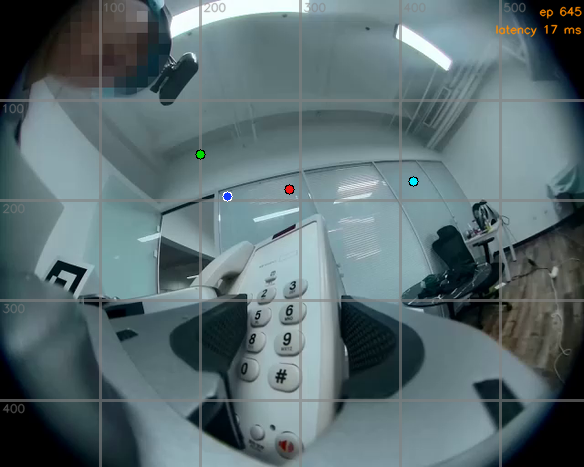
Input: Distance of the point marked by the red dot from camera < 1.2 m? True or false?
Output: false
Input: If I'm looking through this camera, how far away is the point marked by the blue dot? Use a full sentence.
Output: The point marked by the blue dot is at a depth of 1.50 m.
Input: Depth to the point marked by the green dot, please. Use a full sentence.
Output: The image puts the point marked by the green dot at a depth of 1.83 m.
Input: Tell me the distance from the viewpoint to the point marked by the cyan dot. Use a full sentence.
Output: The depth of the point marked by the cyan dot is 1.58 m.
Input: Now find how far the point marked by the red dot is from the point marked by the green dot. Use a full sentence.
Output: The actual distance between the point marked by the green dot and the point marked by the red dot is close to 1.71 m.
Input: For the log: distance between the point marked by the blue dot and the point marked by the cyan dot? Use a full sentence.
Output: Measured in 3D, the distance from the point marked by the blue dot to the point marked by the cyan dot is 2.56 m.
